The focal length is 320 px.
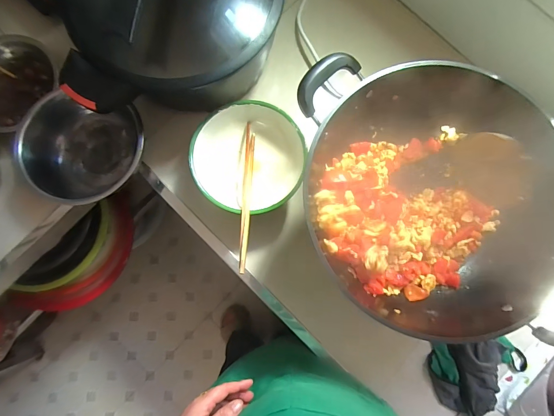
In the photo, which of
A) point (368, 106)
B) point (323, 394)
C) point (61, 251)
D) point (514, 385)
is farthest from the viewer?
point (61, 251)

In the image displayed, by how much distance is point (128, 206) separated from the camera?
89.7 centimetres

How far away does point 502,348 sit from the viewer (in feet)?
1.757

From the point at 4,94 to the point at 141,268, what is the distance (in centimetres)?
78.5

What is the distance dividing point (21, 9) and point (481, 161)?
2.930 ft

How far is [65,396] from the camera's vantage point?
1190 mm

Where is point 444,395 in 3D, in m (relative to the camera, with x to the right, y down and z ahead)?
(0.277, 0.311, 0.531)

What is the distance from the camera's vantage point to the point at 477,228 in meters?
0.469

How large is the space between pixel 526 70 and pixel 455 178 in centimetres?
25.6

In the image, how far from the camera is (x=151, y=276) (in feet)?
4.159

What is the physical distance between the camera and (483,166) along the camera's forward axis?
0.473 m

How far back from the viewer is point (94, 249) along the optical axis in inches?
33.28

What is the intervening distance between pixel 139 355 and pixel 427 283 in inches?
44.65

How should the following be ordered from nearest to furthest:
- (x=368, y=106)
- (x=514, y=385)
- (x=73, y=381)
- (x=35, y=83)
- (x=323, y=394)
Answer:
(x=323, y=394)
(x=368, y=106)
(x=514, y=385)
(x=35, y=83)
(x=73, y=381)

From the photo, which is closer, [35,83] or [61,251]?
[35,83]

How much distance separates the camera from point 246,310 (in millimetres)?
1232

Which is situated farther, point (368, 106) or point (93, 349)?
point (93, 349)

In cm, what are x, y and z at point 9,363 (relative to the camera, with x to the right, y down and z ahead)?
(-95.7, 55.5, 114.5)

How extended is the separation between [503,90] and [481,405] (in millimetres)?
478

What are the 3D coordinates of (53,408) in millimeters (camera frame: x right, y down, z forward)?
(-823, 737, 1177)

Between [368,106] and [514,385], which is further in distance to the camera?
[514,385]

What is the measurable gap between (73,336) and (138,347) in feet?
0.876

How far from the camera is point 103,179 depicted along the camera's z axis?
1.905ft
